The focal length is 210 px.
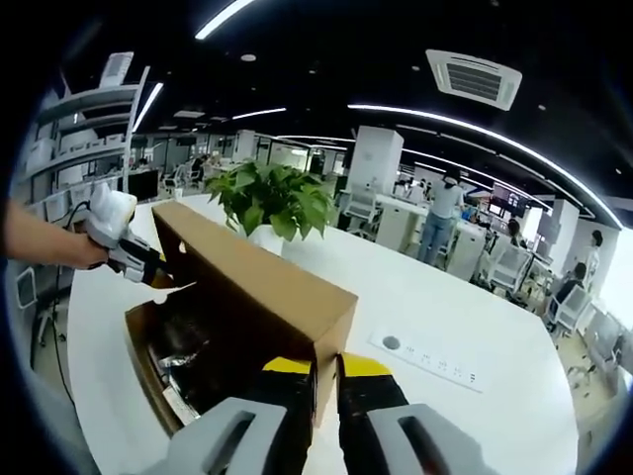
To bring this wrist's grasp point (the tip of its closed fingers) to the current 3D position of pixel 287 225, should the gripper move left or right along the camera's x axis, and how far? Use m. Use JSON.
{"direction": "left", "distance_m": 0.113}

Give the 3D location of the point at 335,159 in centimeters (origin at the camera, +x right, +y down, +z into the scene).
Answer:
(29.7, -276.2, 563.7)

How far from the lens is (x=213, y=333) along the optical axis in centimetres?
26.3

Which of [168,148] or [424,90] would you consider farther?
[168,148]

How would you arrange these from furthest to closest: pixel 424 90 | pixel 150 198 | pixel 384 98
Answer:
pixel 384 98
pixel 424 90
pixel 150 198

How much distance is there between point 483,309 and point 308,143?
625.2 cm

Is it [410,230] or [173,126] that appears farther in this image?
[173,126]

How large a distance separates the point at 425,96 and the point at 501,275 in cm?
293.0

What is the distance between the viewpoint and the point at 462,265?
8.344ft

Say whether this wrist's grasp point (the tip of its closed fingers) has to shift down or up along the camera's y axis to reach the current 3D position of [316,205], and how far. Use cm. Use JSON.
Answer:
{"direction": "up", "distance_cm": 19.5}

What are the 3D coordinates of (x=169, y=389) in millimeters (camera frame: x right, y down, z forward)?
(-187, 161, 159)

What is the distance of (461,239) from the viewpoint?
2.502m

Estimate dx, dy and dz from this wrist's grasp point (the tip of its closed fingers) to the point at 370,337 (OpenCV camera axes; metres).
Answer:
(0.084, 0.122, 0.287)

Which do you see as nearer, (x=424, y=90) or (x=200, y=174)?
(x=424, y=90)

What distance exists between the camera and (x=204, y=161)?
4418 mm

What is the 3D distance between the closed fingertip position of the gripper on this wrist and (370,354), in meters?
0.292

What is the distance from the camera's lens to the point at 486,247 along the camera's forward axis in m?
2.321

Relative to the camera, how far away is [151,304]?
25.1cm

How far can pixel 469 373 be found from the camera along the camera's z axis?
32.5 cm

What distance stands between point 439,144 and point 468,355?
622.1cm

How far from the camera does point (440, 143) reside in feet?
15.041

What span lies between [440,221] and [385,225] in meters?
0.930

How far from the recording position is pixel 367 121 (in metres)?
4.626

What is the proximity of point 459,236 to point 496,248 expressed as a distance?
593 mm

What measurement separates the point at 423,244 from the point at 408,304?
2.292 meters

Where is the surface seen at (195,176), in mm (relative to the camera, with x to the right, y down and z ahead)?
(-3371, -2029, 4386)

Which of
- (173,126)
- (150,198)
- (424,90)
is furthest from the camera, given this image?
(173,126)
